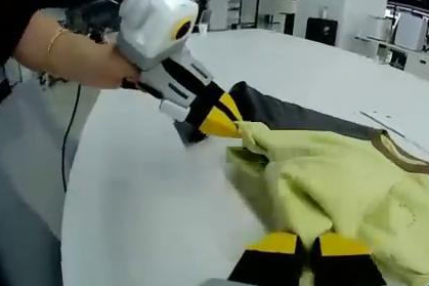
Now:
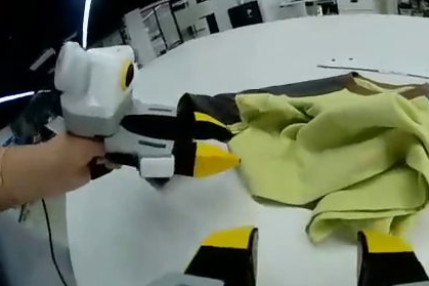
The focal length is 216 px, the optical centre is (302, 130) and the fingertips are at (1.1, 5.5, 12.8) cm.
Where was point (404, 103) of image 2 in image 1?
[409, 173]
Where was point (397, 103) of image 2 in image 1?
[403, 171]
